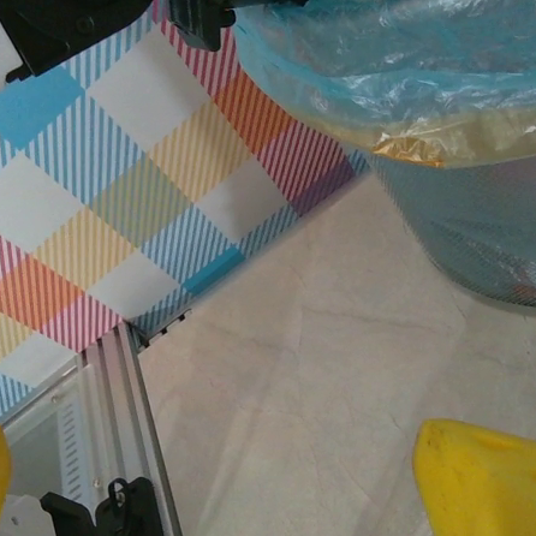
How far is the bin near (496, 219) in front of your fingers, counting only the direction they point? 19.0 centimeters.
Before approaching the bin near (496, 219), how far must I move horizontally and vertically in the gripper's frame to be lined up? 16.9 centimeters right and 2.2 centimeters down.
